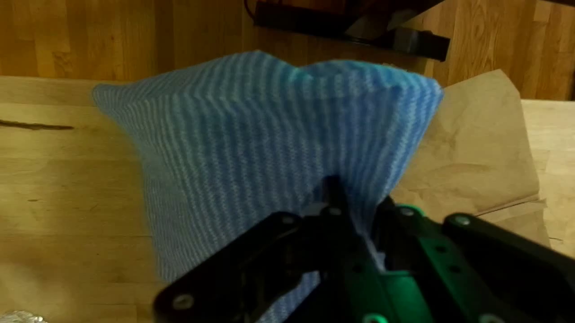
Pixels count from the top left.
Q1. is the spot at pixel (236, 138) further away than 100mm from cam
Return a boolean.
A1. true

Q2. What distance is the spot at pixel (26, 154) from the camera at?
A2. about 280mm

Q3. Estimate, in the real 3D scene, the distance from the spot at pixel (236, 138) to the spot at pixel (71, 274).
A3. about 245mm

